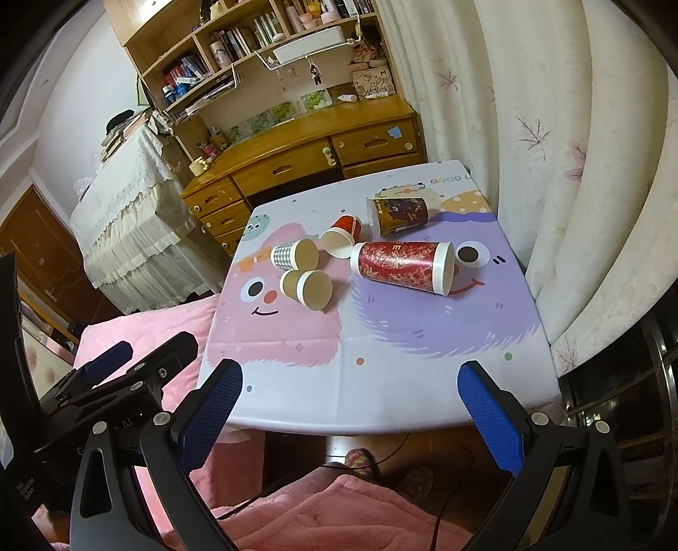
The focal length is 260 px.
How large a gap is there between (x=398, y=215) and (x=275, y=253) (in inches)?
12.72

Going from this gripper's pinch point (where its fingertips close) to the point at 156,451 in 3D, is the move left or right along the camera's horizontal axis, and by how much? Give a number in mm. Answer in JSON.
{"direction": "left", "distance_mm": 57}

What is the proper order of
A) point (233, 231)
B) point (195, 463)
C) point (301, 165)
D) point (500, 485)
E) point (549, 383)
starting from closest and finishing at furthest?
1. point (195, 463)
2. point (549, 383)
3. point (500, 485)
4. point (301, 165)
5. point (233, 231)

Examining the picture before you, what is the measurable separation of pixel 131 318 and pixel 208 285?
852mm

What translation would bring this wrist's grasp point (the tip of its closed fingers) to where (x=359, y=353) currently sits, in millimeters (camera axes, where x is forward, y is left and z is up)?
(331, -17, -76)

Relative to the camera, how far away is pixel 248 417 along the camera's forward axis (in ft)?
1.441

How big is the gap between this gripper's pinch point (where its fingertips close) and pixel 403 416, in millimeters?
304

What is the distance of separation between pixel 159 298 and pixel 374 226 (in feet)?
8.531

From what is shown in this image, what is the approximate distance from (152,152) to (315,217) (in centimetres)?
165.9

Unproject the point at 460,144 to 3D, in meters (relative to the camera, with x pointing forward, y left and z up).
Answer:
(0.709, -0.369, 0.486)

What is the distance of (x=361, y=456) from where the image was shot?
943mm

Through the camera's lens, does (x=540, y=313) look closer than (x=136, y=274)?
Yes

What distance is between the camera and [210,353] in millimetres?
567

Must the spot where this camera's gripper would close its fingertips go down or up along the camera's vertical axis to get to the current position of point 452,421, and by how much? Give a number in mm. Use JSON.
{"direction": "down", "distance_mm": 167}

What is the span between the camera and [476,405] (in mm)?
91

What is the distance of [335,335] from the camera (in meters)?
0.496

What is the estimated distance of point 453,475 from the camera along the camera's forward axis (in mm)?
825

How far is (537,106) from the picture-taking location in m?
0.224

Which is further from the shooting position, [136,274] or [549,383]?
[136,274]

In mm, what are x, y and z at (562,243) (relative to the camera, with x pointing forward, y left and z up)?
(270, -300, 67)

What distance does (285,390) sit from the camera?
1.497ft

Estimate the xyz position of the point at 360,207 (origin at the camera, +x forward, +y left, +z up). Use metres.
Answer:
(0.731, -0.032, 0.244)

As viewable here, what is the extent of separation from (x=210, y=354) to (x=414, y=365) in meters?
0.479

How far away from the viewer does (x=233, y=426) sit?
18.02 inches

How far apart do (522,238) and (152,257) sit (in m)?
2.456

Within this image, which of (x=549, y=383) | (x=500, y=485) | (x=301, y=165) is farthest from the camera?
(x=301, y=165)

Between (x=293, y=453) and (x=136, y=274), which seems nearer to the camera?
(x=293, y=453)
